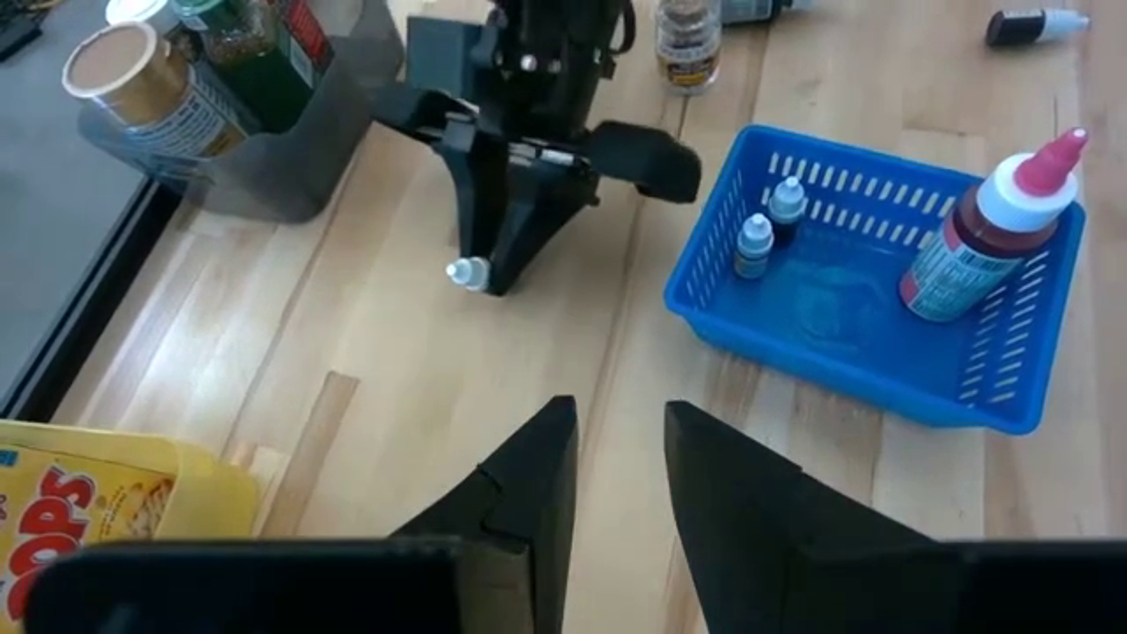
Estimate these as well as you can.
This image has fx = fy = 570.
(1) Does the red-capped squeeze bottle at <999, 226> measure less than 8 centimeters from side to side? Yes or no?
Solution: yes
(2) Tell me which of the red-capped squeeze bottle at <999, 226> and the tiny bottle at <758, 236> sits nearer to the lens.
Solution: The red-capped squeeze bottle.
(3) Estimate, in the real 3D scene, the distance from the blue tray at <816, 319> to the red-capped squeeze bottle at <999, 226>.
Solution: Best guess: 10 centimeters.
